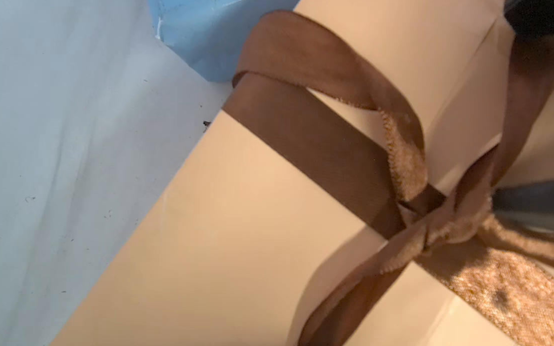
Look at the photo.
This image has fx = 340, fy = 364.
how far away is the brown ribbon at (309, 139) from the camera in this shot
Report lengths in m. 0.103
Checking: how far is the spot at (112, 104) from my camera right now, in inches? 10.7
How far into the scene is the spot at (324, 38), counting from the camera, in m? 0.110
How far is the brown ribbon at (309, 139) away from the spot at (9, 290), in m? 0.271
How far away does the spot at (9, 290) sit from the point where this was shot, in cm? 26.2
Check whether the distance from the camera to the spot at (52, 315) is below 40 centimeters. Yes.
